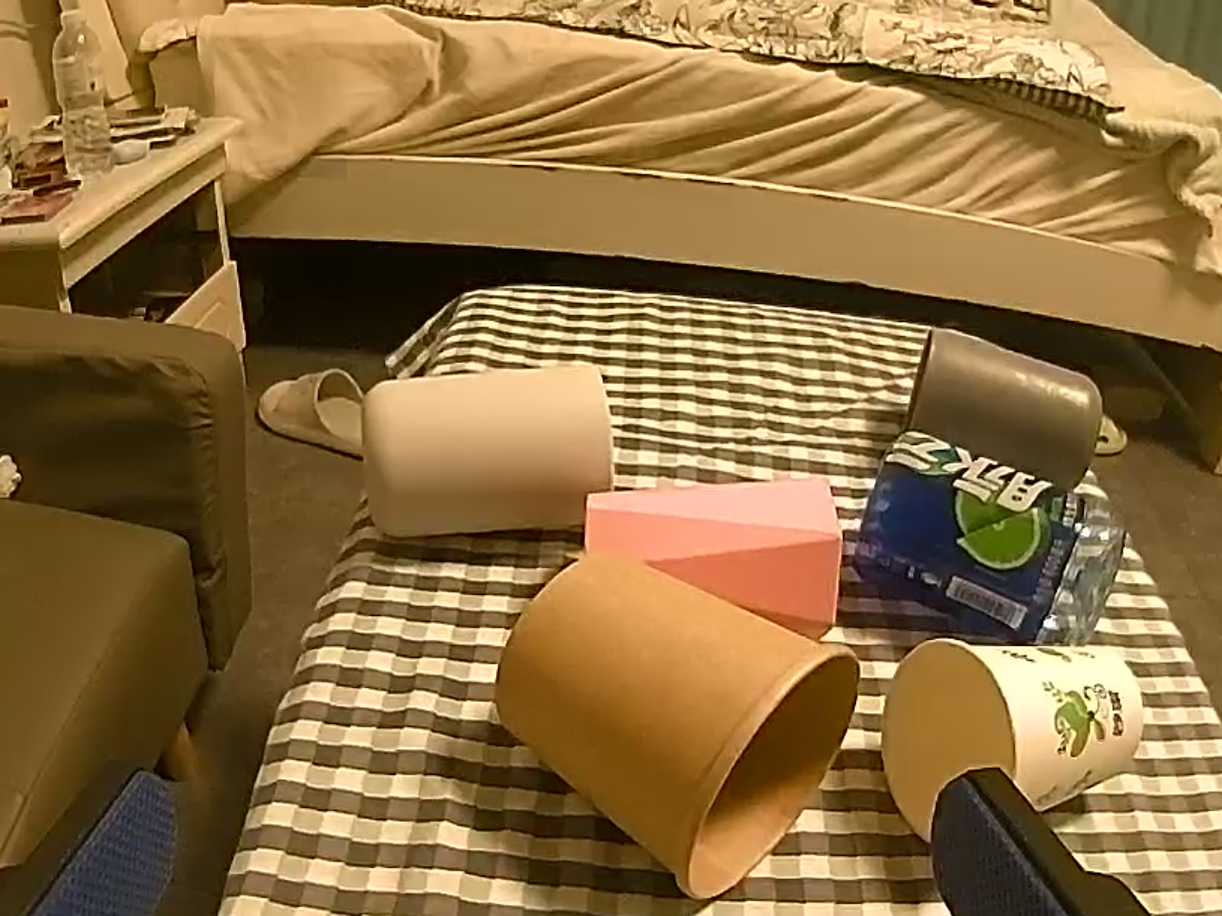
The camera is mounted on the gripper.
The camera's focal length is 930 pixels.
What is the depth value of the brown paper cup seen at 688,718?
9.3 inches

Measure the width of the brown paper cup seen at 688,718 from the image.
2.8 inches

